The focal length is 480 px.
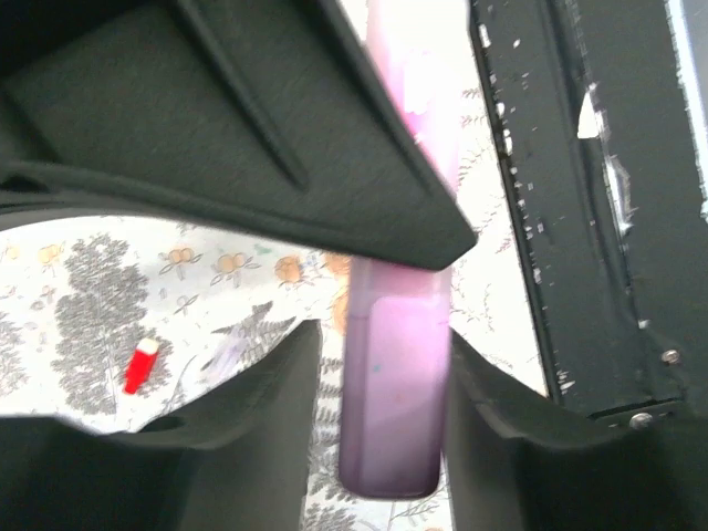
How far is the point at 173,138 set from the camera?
0.295 feet

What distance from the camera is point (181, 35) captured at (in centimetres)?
8.9

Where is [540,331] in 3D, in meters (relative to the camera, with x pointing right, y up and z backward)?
(0.128, -0.045, -0.317)

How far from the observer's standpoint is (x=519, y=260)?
0.317 metres

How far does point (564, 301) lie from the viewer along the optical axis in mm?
313

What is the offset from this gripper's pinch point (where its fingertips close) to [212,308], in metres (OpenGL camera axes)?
(-0.106, -0.010, -0.191)

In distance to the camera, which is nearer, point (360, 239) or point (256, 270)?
point (360, 239)

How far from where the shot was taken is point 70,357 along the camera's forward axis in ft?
1.161

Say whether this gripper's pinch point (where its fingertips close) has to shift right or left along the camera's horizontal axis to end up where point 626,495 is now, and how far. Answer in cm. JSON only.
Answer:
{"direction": "right", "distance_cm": 1.7}

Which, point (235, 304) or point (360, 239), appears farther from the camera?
point (235, 304)

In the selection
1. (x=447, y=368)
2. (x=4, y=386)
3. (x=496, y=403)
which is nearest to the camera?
(x=496, y=403)

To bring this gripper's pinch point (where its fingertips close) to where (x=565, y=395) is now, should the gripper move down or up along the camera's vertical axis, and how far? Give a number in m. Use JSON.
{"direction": "down", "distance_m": 0.069}

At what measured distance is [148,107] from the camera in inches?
3.50

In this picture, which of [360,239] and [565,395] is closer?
[360,239]

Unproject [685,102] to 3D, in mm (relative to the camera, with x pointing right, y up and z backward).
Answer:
(216, 106, -295)

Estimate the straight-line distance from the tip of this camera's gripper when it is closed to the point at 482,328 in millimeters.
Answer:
192

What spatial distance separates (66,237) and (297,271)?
0.546 ft

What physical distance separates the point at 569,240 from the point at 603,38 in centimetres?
13.3

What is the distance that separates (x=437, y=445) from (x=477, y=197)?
239mm

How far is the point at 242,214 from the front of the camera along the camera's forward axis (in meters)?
0.091

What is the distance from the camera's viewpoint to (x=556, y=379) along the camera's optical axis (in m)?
0.318

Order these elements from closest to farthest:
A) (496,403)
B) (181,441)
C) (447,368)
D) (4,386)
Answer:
(181,441)
(496,403)
(447,368)
(4,386)

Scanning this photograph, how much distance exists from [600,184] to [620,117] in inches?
1.75

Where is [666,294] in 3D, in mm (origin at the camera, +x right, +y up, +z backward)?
(209, -20, -303)

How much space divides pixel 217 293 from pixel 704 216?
333 mm

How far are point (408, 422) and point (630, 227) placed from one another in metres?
0.271

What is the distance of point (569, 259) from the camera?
0.311 metres
